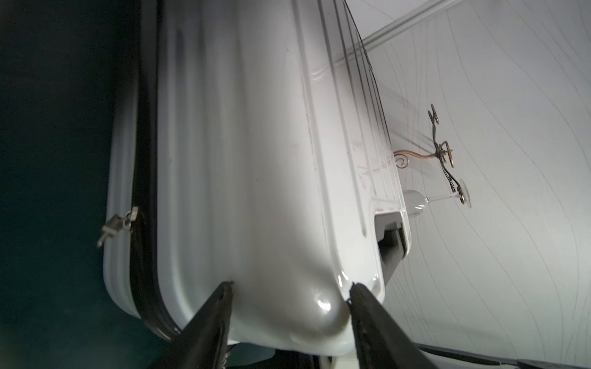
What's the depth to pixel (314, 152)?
9.9 centimetres
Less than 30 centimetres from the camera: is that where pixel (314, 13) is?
yes
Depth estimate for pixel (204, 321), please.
6.9 centimetres
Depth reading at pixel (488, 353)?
60.5 centimetres
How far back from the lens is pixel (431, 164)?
64.5 centimetres
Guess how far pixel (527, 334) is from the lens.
56.1 centimetres
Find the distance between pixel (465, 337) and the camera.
63.0 centimetres
